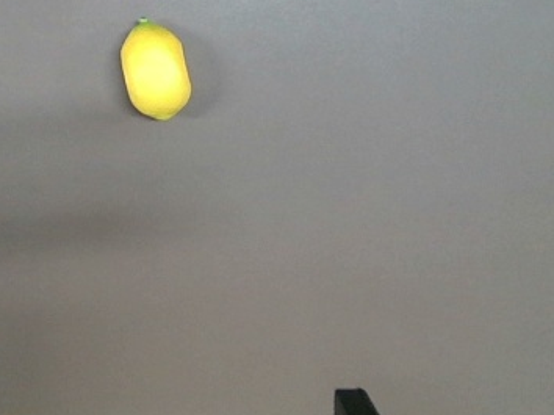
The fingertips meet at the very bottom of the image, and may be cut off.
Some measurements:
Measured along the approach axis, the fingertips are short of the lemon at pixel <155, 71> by 37.8 centimetres.
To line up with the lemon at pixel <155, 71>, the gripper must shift left.
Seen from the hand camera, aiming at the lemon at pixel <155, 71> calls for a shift up.
